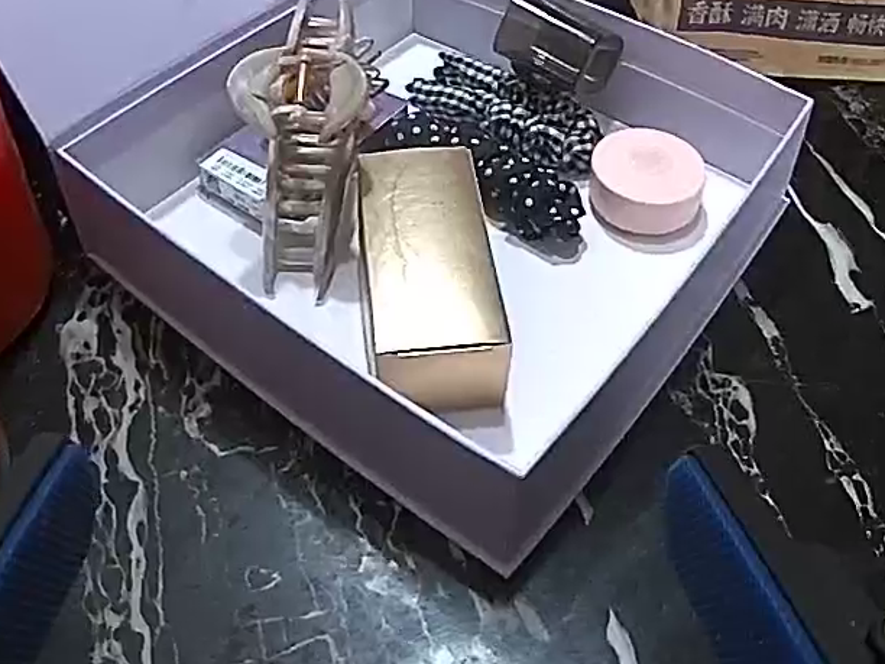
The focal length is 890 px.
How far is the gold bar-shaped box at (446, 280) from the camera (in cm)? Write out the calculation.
Real size ≈ 4.6 cm
Edge pixels: (363, 290), (497, 275)
Size in the image = √((497 − 363)² + (290 − 275)²) = 135 px
Depth = focal length × real size / size in the image = 890 × 4.6 / 135 = 30.3 cm
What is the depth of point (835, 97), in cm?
43.3
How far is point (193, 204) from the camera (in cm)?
38.6
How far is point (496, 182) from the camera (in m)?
0.36
